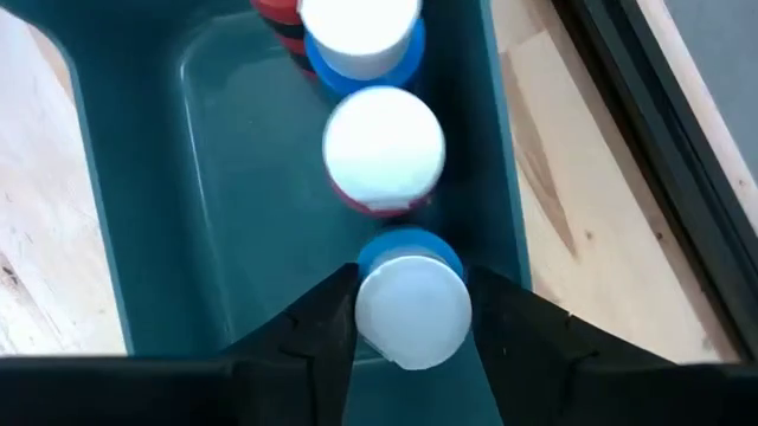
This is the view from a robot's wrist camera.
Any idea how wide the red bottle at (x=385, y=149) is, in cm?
The width of the red bottle at (x=385, y=149) is 2.8 cm.
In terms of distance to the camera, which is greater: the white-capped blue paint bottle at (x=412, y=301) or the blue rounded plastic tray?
Of the white-capped blue paint bottle at (x=412, y=301) and the blue rounded plastic tray, the one with the larger depth is the blue rounded plastic tray.
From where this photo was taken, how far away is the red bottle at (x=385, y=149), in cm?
The estimated depth of the red bottle at (x=385, y=149) from the camera is 8.6 cm.
